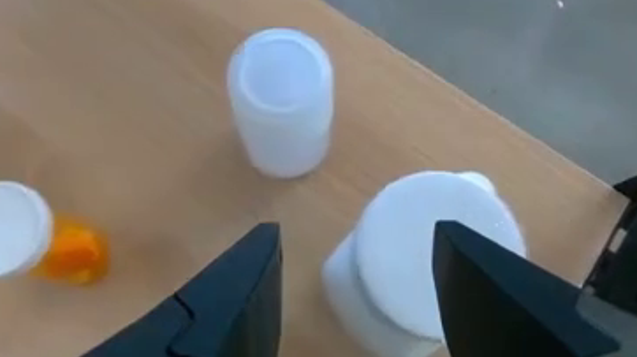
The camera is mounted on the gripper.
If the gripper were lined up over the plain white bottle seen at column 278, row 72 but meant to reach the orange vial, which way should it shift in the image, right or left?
left
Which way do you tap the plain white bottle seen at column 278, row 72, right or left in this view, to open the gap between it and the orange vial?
right
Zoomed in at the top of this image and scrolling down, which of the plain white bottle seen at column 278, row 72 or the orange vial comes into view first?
the plain white bottle
